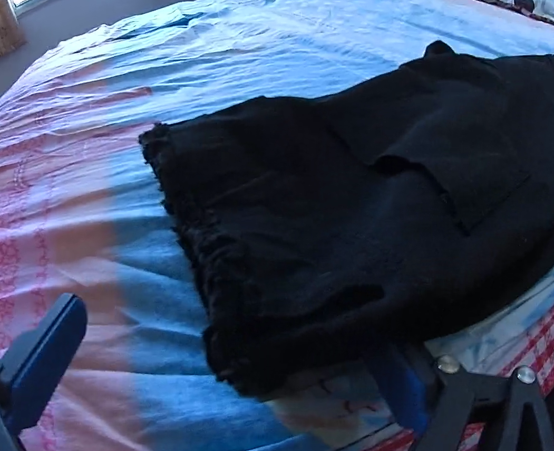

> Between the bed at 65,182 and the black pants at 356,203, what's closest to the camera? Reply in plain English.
The black pants are nearer the lens.
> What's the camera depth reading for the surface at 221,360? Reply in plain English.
10.3 cm from the camera.
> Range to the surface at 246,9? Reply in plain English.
It's 67.4 cm away.
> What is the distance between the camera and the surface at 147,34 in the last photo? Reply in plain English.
I'd estimate 60.2 cm.
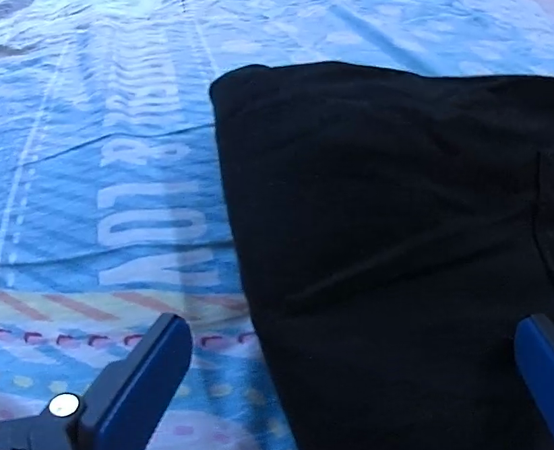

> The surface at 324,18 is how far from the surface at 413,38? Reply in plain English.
Just about 8.6 cm.
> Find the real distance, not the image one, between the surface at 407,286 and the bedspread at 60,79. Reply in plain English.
27.6 cm
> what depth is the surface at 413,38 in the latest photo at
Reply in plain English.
Roughly 33.0 cm from the viewpoint.
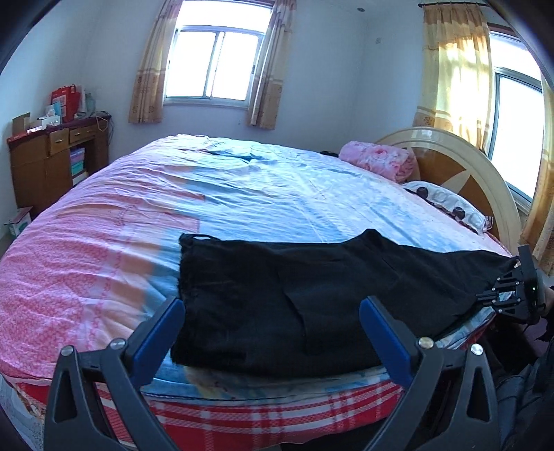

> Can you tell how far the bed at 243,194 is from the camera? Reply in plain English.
Maybe 47.5 cm.
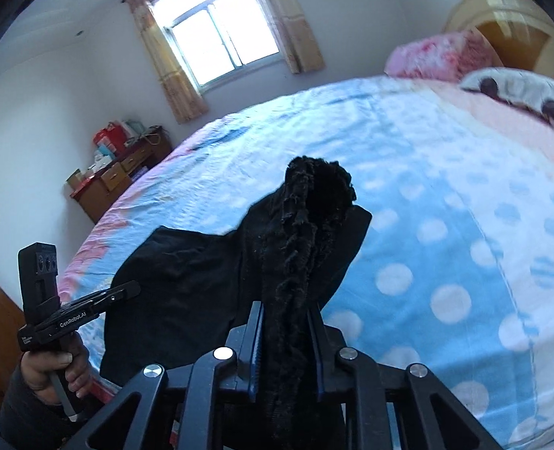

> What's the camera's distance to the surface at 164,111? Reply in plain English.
Close to 225.0 cm.
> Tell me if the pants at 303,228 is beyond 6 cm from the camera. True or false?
True
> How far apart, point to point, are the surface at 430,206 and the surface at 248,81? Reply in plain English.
Somewhere around 235.6 cm.
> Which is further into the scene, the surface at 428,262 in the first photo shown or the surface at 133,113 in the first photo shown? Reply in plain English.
Probably the surface at 133,113 in the first photo shown.
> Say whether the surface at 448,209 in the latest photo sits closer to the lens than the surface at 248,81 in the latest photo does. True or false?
True
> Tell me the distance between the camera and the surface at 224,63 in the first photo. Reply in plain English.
The depth is 36.5 cm.
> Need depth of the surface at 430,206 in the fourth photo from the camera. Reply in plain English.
Roughly 20.4 cm.
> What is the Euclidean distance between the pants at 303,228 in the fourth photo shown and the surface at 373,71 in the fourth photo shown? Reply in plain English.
approx 237.9 cm
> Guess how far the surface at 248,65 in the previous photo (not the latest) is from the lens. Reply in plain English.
Approximately 180.9 cm.
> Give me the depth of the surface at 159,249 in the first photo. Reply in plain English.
The surface at 159,249 in the first photo sits about 16.3 cm away.
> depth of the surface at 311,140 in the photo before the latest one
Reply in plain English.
I'd say 238.4 cm.
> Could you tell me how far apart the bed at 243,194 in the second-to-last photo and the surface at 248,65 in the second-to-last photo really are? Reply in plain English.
227.9 cm or so.
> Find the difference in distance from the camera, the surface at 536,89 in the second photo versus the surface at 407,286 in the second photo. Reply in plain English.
4.5 cm behind.
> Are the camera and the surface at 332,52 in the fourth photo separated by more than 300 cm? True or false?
False
